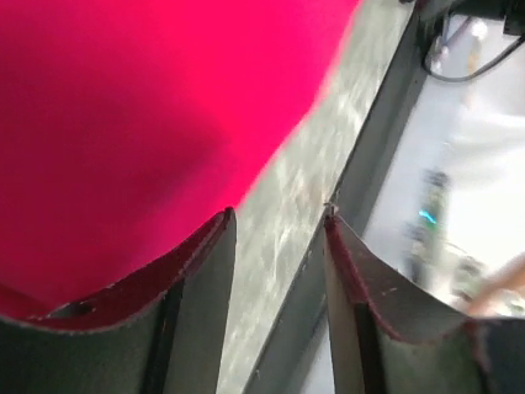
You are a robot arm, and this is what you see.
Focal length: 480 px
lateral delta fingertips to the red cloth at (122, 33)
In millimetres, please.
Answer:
44 mm to the left.
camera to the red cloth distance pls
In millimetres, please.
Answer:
136 mm.
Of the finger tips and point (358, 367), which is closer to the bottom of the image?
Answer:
Point (358, 367).
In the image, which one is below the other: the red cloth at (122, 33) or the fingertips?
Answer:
The fingertips.
